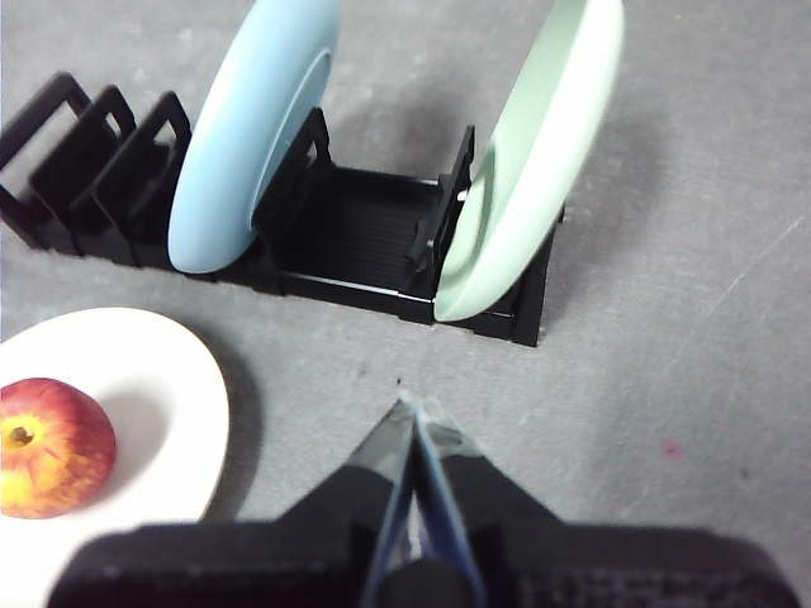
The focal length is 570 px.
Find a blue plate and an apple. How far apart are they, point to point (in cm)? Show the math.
Blue plate: pixel (274, 72), depth ≈ 27.1 cm
Apple: pixel (57, 446), depth ≈ 29.0 cm
Difference in the image plane ≈ 21.5 cm
Depth difference = 29.0 − 27.1 = 1.9 cm
Total distance = √(difference in the image plane² + depth difference²) = √(21.5² + 1.9²) = 21.6 cm
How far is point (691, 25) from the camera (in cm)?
52.5
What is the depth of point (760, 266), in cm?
37.7
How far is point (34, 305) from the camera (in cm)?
42.7
